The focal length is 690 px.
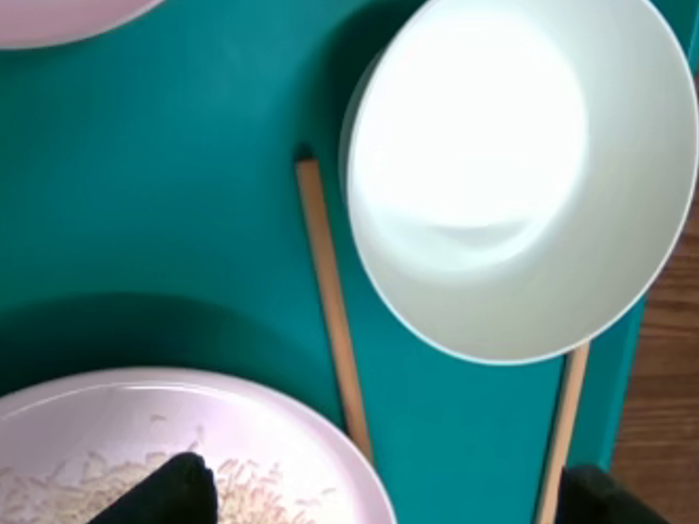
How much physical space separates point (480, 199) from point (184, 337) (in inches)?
4.41

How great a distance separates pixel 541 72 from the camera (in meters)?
0.233

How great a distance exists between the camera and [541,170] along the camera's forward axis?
0.246m

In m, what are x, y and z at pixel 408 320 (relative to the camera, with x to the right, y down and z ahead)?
(0.017, 0.017, 0.199)

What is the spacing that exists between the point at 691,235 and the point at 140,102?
0.740 ft

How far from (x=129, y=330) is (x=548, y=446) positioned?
17.5cm

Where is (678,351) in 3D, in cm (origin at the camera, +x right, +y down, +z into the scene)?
(14.8, 4.0, 29.9)

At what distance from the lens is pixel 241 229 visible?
0.735 ft

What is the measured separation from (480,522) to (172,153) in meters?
0.194

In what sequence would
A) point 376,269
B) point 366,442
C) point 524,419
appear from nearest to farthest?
point 376,269 → point 366,442 → point 524,419

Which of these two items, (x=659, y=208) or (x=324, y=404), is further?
(x=324, y=404)

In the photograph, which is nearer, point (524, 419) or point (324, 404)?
point (324, 404)

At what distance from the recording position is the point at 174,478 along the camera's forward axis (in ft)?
0.280

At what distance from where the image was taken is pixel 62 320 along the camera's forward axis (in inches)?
8.51

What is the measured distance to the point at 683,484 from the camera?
322 mm

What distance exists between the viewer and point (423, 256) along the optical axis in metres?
0.240

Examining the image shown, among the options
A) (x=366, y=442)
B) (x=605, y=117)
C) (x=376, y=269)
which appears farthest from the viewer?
(x=366, y=442)

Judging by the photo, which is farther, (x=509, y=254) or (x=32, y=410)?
(x=509, y=254)

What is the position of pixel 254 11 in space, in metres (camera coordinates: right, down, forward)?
(-0.028, -0.076, 0.208)

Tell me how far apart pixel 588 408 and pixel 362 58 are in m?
0.168

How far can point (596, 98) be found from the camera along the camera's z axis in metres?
0.230

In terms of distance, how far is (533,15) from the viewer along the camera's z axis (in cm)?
21.3
